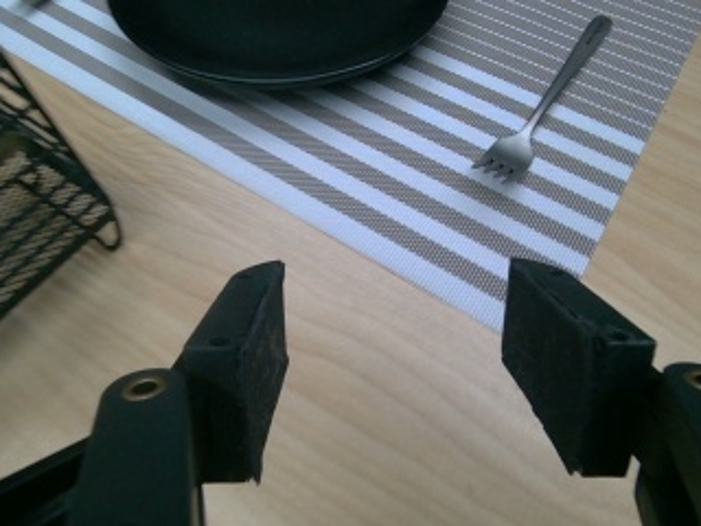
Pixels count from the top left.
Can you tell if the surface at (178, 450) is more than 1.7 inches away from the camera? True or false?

true

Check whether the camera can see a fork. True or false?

true

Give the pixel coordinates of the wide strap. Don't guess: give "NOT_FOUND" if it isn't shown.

NOT_FOUND

